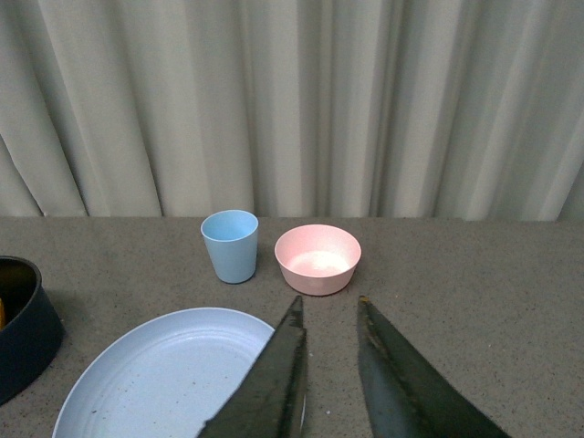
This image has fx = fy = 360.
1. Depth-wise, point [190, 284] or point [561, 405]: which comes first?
point [561, 405]
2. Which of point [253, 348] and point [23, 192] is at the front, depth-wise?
point [253, 348]
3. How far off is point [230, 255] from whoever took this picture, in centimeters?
47.3
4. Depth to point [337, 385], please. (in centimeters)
37.7
